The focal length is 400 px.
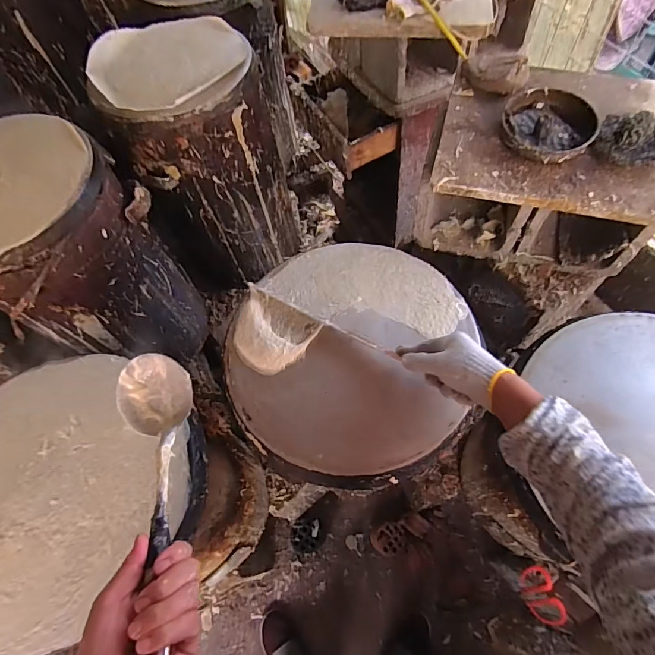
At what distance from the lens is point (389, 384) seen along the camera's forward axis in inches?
21.13

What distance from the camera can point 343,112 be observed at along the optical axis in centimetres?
110.0

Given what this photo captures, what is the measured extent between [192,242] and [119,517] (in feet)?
3.10

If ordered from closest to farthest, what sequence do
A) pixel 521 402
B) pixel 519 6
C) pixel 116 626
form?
pixel 116 626, pixel 521 402, pixel 519 6

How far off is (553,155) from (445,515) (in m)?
1.08

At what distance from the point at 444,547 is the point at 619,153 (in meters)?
1.11

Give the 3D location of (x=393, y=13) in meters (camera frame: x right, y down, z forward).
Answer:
(0.123, -0.564, 0.770)

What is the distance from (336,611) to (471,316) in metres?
1.04

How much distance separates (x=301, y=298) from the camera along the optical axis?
637mm

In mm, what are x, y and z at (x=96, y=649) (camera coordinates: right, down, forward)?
(-172, 241, 291)

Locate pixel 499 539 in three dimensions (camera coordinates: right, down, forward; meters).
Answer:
(0.348, 0.429, 0.763)

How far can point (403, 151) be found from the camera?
3.626 feet

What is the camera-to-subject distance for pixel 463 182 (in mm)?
616

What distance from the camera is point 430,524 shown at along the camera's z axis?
3.919 ft

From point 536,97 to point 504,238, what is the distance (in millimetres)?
222

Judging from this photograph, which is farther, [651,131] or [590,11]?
[590,11]

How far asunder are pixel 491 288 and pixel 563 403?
562mm

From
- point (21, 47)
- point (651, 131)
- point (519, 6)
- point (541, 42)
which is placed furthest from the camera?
point (21, 47)

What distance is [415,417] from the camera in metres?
0.53

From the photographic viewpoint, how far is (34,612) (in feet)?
1.53

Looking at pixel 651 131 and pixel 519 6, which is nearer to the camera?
pixel 651 131

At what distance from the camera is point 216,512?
0.63 m

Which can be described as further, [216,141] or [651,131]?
[216,141]
